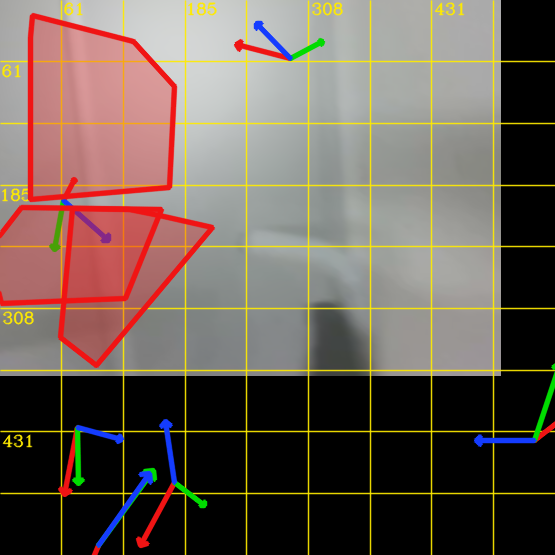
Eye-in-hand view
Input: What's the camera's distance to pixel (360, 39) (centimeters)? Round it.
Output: Approximately 16 cm.
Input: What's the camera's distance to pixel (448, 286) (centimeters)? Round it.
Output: Approximately 15 cm.
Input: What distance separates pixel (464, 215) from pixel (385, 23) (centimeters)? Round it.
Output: Approximately 6 cm.
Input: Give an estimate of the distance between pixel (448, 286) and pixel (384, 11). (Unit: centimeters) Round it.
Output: Approximately 8 cm.
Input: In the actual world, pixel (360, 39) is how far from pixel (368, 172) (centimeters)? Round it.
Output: Approximately 4 cm.
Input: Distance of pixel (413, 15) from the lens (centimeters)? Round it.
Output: Approximately 15 cm.
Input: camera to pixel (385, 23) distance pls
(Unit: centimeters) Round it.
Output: Approximately 15 cm.
